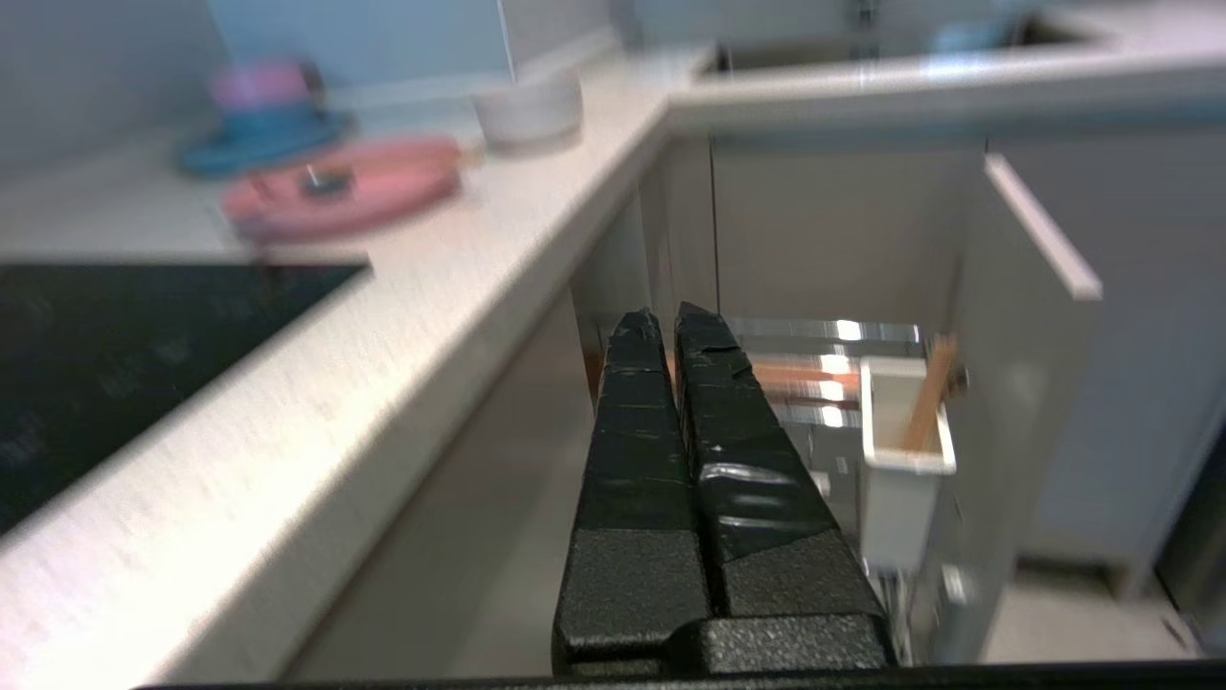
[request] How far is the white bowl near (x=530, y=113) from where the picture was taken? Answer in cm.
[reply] 59.7 cm
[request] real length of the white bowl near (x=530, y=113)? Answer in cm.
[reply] 10.2 cm
